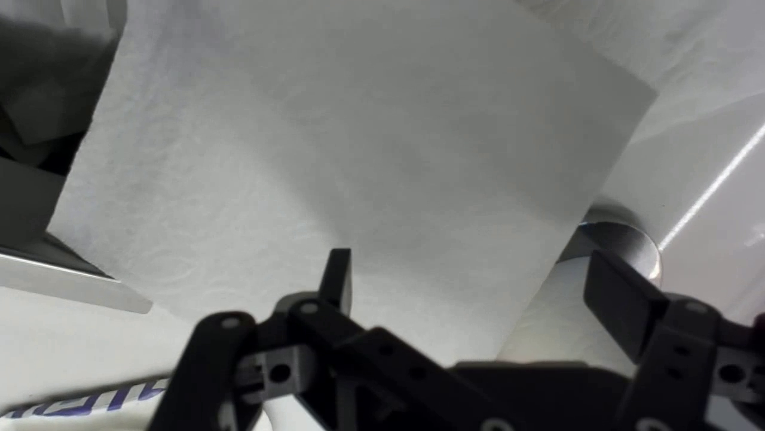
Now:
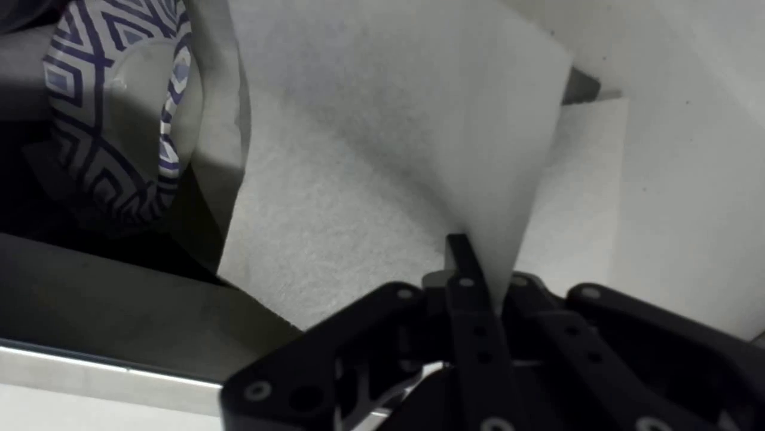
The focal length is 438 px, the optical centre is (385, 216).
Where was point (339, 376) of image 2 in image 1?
on the gripper
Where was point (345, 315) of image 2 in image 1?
on the gripper
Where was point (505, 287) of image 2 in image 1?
on the gripper
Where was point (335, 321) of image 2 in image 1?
on the gripper
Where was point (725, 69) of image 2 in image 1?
out of view
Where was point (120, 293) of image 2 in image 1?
out of view
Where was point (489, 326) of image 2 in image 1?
on the gripper
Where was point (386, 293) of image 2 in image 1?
on the gripper
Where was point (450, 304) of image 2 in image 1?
on the gripper
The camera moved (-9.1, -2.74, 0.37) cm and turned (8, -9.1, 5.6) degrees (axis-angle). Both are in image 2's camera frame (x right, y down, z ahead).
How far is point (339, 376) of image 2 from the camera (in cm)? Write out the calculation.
Match in image 1: it moves with the camera, so can't triangulate
Depth by eye ≈ 9.6 cm
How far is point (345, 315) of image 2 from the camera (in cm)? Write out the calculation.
Match in image 1: it moves with the camera, so can't triangulate
Depth by eye ≈ 11.0 cm
